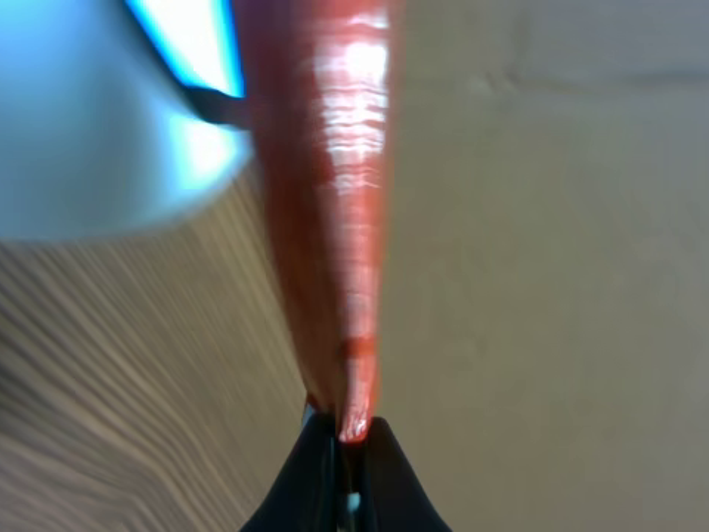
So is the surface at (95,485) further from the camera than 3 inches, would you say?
Yes
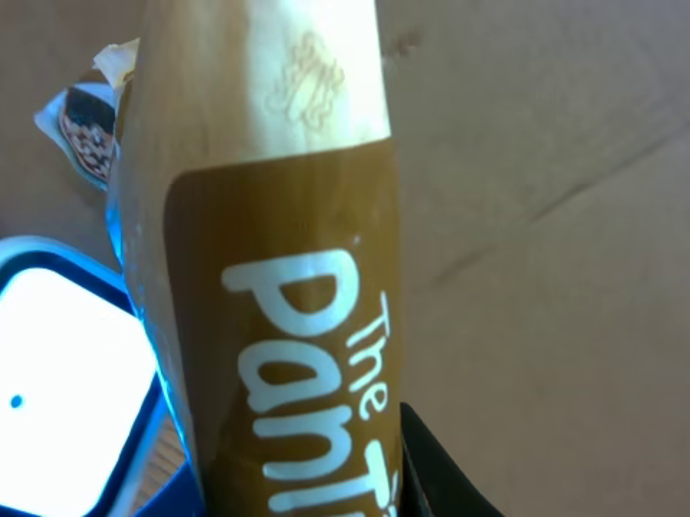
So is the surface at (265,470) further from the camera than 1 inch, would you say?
Yes
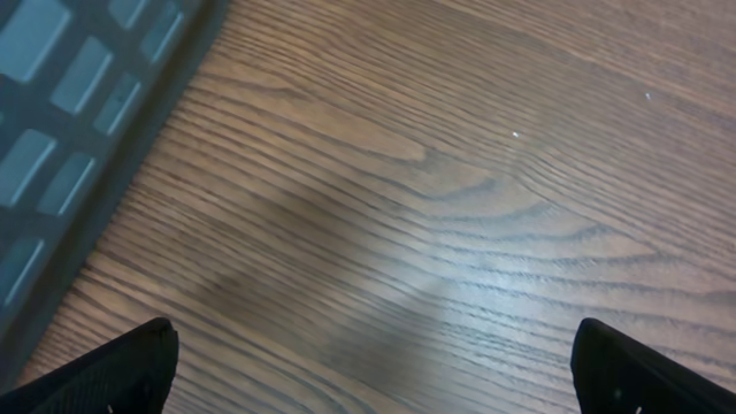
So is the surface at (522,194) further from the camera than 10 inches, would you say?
No
